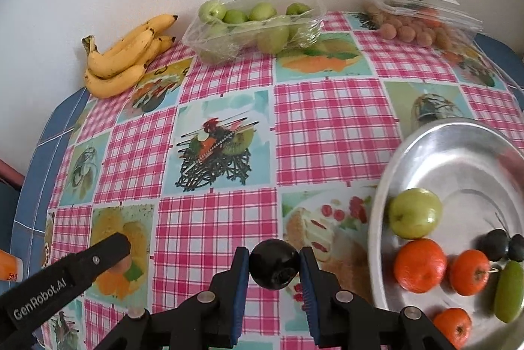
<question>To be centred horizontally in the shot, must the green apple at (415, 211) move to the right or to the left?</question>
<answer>left</answer>
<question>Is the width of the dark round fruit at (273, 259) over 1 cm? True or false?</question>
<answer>true</answer>
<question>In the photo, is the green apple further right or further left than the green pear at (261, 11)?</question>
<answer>right</answer>
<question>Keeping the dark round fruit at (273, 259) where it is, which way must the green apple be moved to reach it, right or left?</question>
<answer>left</answer>
